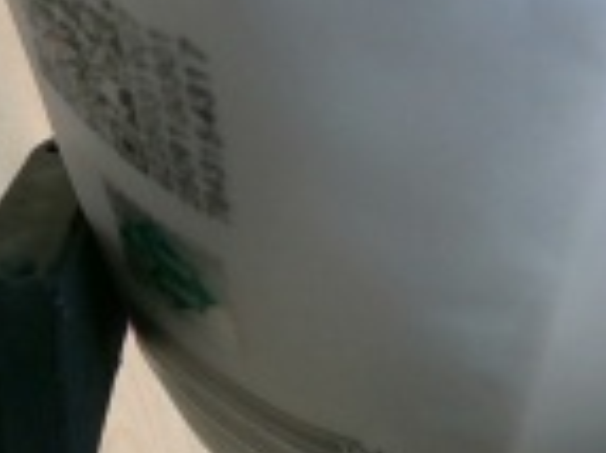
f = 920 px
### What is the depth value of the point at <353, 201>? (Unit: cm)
Depth: 6.0 cm.

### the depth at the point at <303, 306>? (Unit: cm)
Depth: 7.0 cm.

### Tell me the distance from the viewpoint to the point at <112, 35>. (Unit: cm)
5.8 cm from the camera.

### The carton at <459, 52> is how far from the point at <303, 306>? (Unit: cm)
2.6 cm or so.

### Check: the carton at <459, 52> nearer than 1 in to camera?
Nope.

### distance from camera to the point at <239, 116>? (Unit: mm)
I'd estimate 58 mm.

